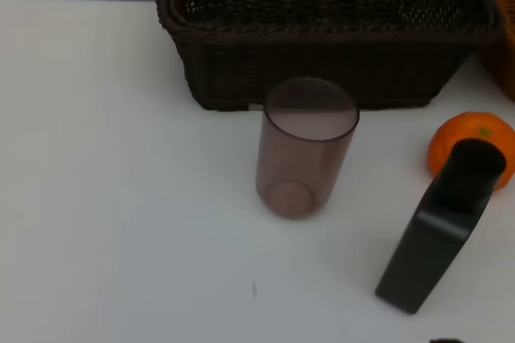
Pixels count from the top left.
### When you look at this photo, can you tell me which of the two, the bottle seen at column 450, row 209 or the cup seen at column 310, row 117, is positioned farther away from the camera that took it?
the cup

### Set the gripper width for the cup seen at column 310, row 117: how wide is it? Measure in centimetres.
about 6.3 cm

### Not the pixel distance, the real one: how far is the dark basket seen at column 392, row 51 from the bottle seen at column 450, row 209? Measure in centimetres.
about 18.2 cm

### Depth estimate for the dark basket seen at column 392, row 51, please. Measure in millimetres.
about 462 mm

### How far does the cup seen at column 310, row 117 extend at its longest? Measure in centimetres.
about 11.0 cm

